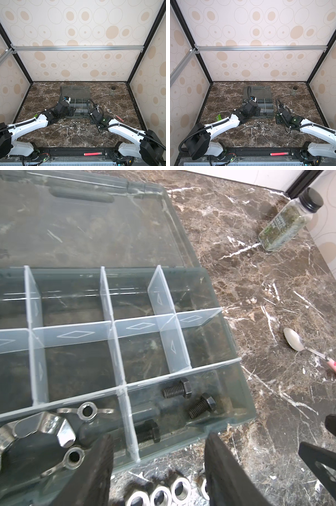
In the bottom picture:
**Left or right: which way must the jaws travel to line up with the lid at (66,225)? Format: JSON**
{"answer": "left"}

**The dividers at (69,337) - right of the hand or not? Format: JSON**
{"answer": false}

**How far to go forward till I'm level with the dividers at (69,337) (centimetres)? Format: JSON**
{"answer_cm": 12.2}

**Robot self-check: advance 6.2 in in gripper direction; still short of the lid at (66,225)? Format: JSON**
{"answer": true}

